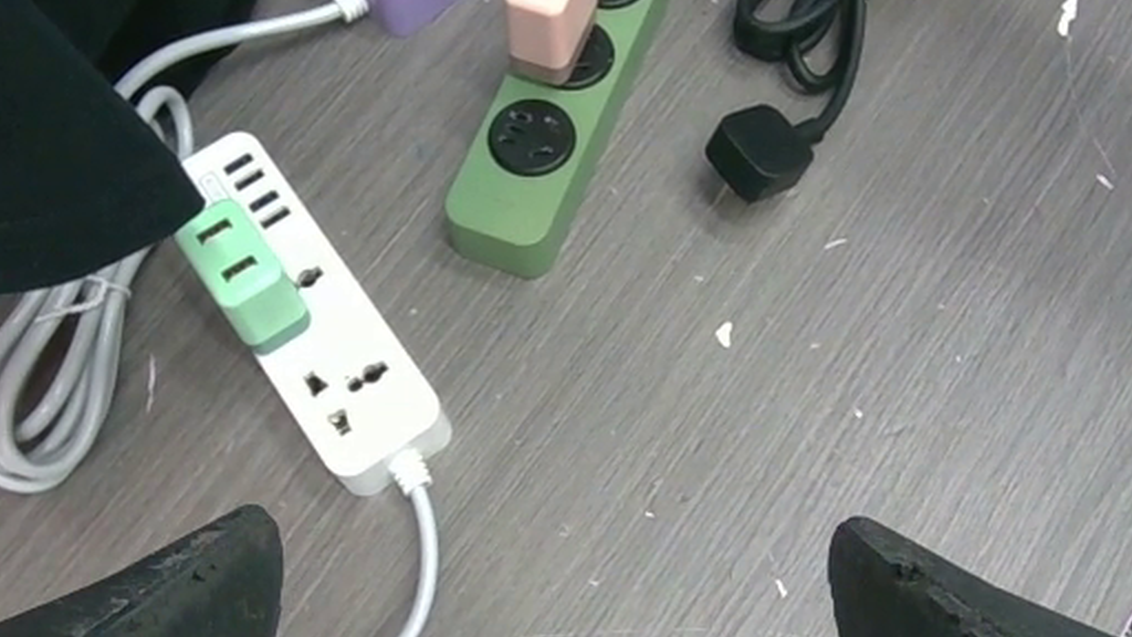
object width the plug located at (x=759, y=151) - 38 mm
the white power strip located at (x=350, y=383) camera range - 364 mm
